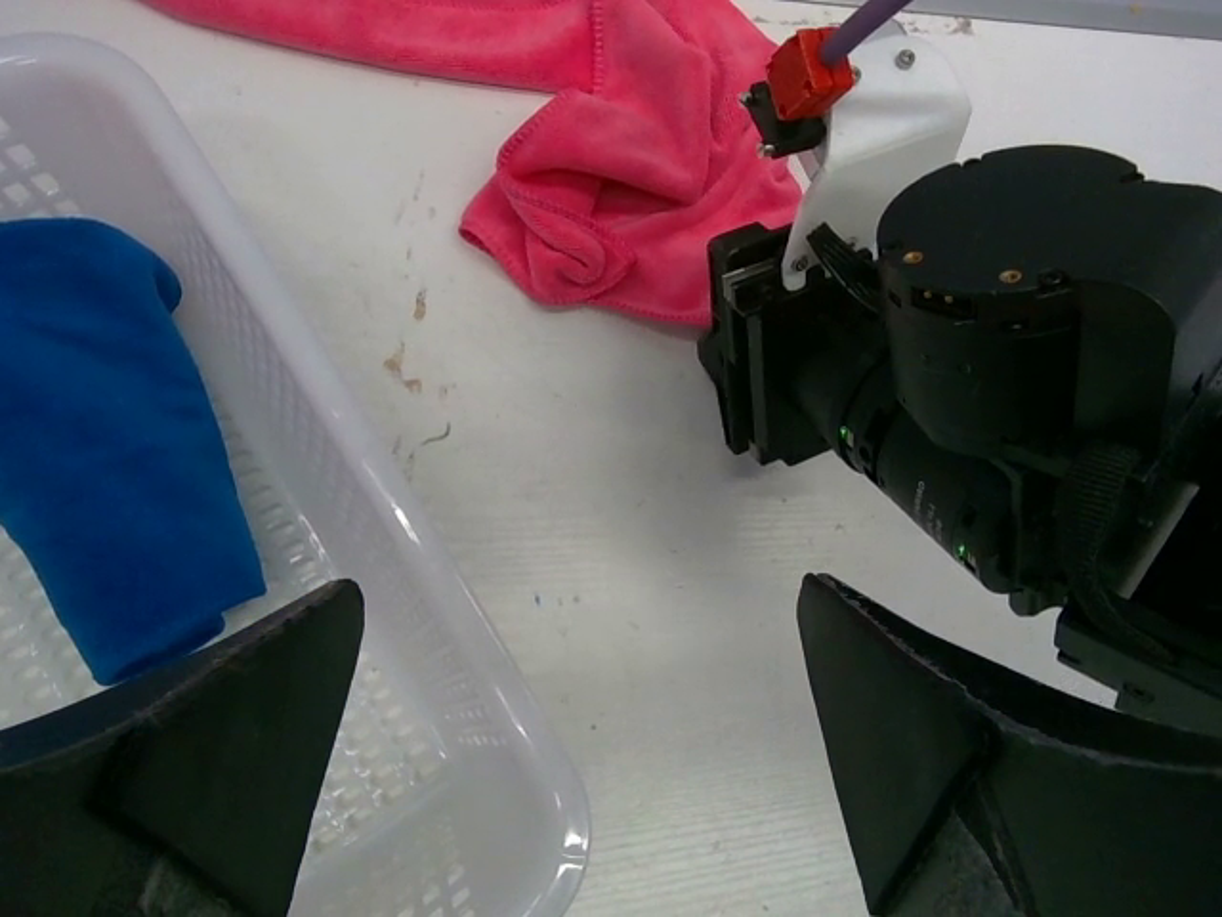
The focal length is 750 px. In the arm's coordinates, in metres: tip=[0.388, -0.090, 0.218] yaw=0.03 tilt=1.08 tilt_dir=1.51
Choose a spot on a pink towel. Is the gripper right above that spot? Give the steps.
Pink towel: at (608, 195)
Going straight down, the gripper lands at: (527, 617)
Gap right in the picture ≈ 0.035 m
Gap up in the picture ≈ 0.213 m
Picture right, in the arm's axes = (cos(yaw), sin(yaw)) = (cos(0.03), sin(0.03)) = (1.000, 0.030)
Picture up, in the arm's axes = (-sin(yaw), cos(yaw)) = (-0.030, 1.000)
Move = gap right × picture right + gap up × picture up = 0.035 × (1.000, 0.030) + 0.213 × (-0.030, 1.000) = (0.029, 0.214) m
New position = tip + move = (0.388, -0.090) + (0.029, 0.214) = (0.417, 0.124) m
Length of the move = √(0.029² + 0.214²) = 0.216 m
Lined up (within 0.02 m)? 0.216 ≥ 0.02, so no
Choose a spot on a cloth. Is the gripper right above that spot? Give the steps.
Cloth: at (121, 511)
Going straight down, the gripper lands at: (527, 617)
Gap right in the picture ≈ -0.147 m
Gap up in the picture ≈ 0.033 m
Picture right, in the arm's axes = (cos(yaw), sin(yaw)) = (cos(0.03), sin(0.03)) = (1.000, 0.030)
Picture up, in the arm's axes = (-sin(yaw), cos(yaw)) = (-0.030, 1.000)
Move = gap right × picture right + gap up × picture up = -0.147 × (1.000, 0.030) + 0.033 × (-0.030, 1.000) = (-0.148, 0.029) m
New position = tip + move = (0.388, -0.090) + (-0.148, 0.029) = (0.240, -0.061) m
Length of the move = √((-0.148)² + 0.029²) = 0.151 m
Lined up (within 0.02 m)? 0.151 ≥ 0.02, so no
